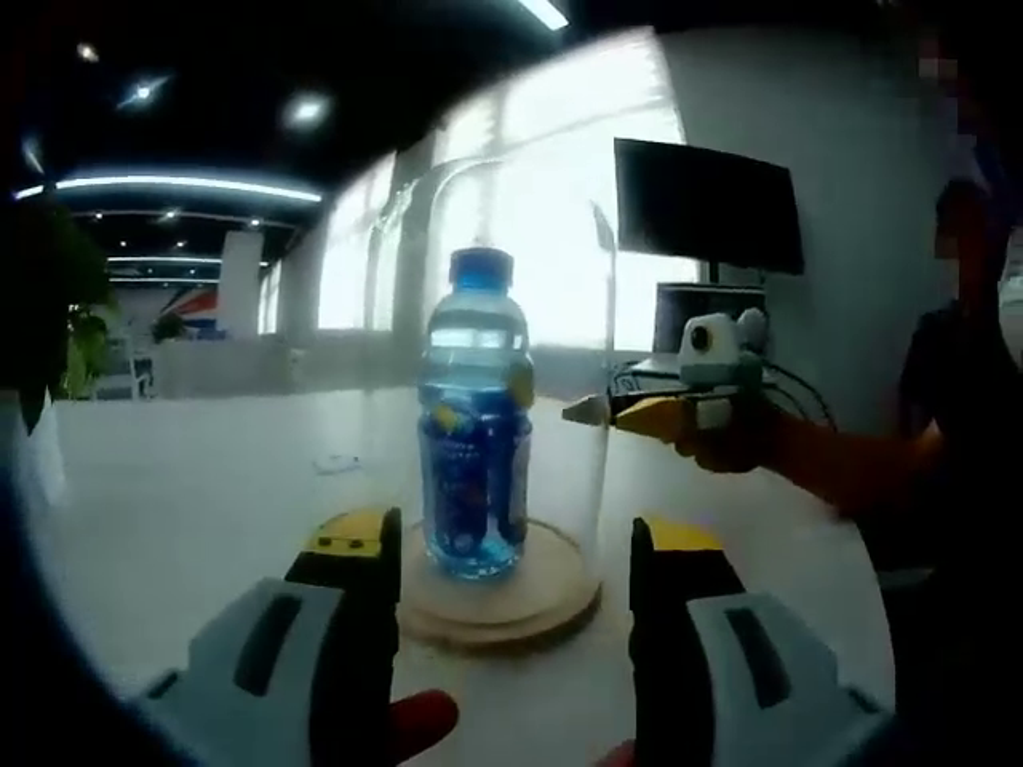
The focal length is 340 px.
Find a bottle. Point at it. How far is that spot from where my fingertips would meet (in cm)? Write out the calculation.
Where the fingertips would meet: pixel (512, 503), depth ≈ 12.4 cm
Bottle: pixel (477, 366), depth ≈ 17.9 cm
Forward = object depth - fingertip depth = 17.9 - 12.4 = 5.5 cm
Right of the fingertips ≈ -2.0 cm
Down from the fingertips ≈ -5.4 cm
Distance = √(forward² + right² + down²) = √(5.5² + (-2.0)² + (-5.4)²) = 8.0 cm
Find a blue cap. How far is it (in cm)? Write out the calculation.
Pixel: (477, 267)
Opposite edges: (449, 267), (512, 267)
Apparent span = 512 - 449 = 63 px
Actual span ≈ 3.7 cm
Depth = focal length × actual span / apparent span = 340 × 3.7 / 63 = 20.0 cm
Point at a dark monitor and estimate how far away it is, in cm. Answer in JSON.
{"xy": [697, 203], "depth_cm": 82.1}
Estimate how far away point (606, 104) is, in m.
1.263
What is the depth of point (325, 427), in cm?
59.2
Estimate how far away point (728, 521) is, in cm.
28.8
